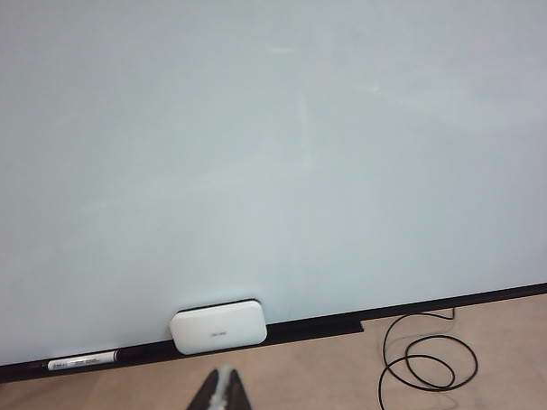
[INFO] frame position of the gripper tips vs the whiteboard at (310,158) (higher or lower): Lower.
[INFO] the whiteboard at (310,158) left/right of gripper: Right.
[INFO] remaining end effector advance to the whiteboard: 40.2 cm.
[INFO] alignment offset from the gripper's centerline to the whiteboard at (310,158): 5.9 cm to the right, then 12.0 cm down.
